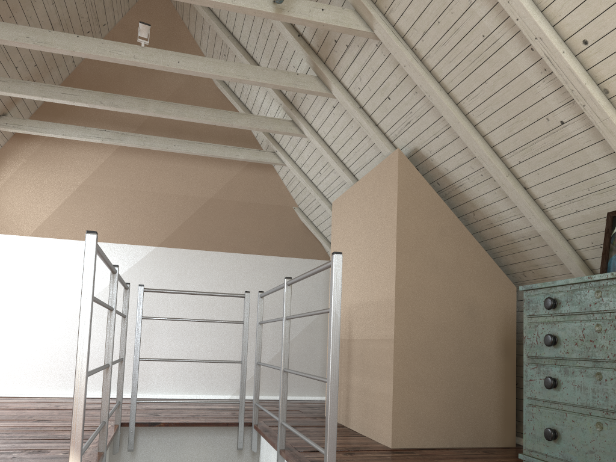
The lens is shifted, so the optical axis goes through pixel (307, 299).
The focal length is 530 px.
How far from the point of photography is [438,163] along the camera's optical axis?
8.94 ft

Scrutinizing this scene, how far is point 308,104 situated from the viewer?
326cm

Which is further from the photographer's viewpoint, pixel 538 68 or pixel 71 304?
pixel 71 304

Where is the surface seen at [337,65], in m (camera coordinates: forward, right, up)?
(2.76, 0.15, 1.22)

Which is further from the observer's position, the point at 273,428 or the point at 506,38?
the point at 273,428

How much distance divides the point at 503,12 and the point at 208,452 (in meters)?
2.99

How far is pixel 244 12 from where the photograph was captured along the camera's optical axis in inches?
87.3

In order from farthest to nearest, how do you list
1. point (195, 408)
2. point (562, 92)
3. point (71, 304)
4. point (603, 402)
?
point (71, 304)
point (195, 408)
point (562, 92)
point (603, 402)

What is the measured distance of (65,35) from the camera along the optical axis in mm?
2564

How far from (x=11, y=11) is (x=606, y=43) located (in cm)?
289

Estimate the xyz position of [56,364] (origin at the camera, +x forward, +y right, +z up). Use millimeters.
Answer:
(4300, -2041, -529)

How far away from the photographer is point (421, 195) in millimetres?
2777

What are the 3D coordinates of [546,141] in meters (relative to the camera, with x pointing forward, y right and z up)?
(2.10, 0.95, 0.63)

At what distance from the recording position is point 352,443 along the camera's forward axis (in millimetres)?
2728

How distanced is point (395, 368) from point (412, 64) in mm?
1418

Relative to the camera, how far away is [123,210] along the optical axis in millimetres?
4345

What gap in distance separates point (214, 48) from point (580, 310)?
3.00 metres

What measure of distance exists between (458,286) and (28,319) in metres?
3.39

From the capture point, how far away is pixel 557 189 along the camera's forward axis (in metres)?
2.25

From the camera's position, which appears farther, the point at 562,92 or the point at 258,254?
the point at 258,254

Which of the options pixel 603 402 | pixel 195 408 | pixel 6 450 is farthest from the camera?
pixel 195 408

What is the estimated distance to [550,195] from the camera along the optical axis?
230 centimetres

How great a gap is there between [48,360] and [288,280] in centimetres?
270
